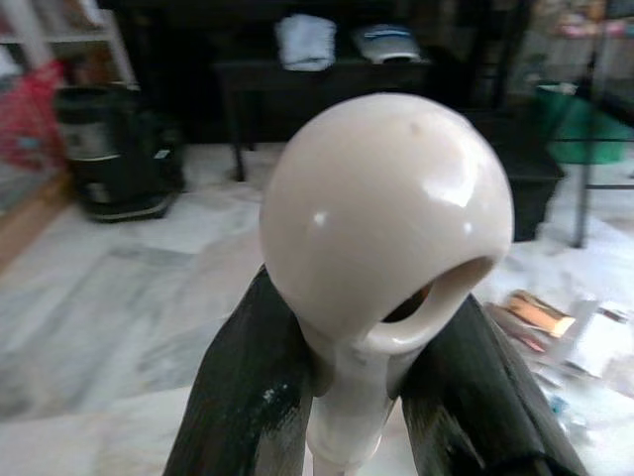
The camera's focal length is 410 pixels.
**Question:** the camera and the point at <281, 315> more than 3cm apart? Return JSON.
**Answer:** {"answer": true}

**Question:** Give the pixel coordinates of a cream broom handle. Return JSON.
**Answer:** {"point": [386, 217]}

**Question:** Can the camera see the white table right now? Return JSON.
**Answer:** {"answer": false}

